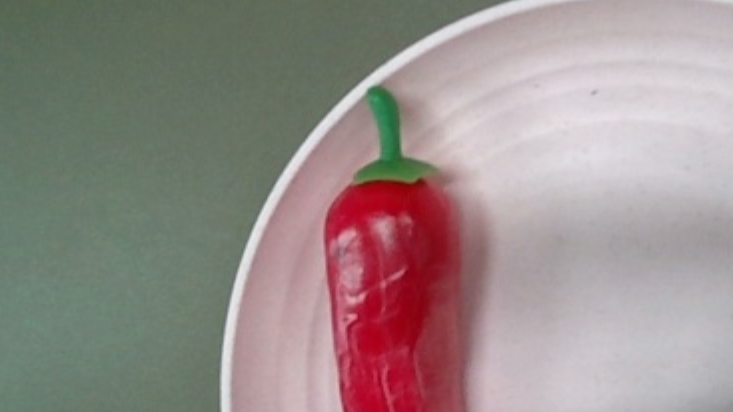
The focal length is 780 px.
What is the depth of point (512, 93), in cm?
18.2
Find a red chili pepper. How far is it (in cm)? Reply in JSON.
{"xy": [390, 223], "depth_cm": 17.5}
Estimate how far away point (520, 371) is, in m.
0.192
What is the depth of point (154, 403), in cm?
24.0
